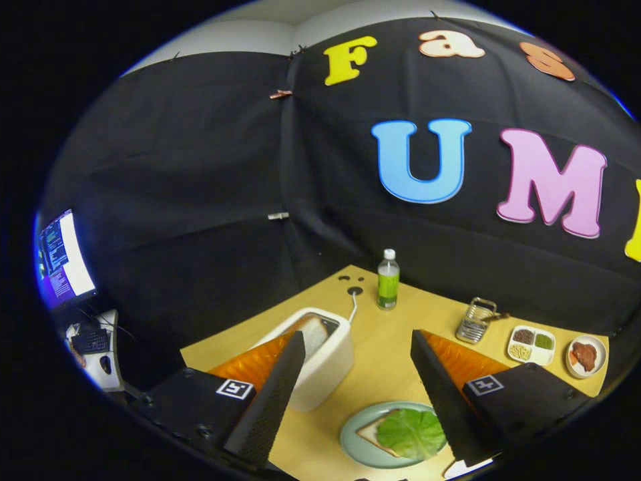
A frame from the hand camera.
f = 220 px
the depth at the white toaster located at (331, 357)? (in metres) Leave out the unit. 0.312
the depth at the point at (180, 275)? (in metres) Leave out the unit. 0.812
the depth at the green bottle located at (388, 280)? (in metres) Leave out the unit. 0.577
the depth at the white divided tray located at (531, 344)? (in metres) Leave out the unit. 0.289
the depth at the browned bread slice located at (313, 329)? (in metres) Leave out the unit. 0.368
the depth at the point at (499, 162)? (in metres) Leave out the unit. 0.410
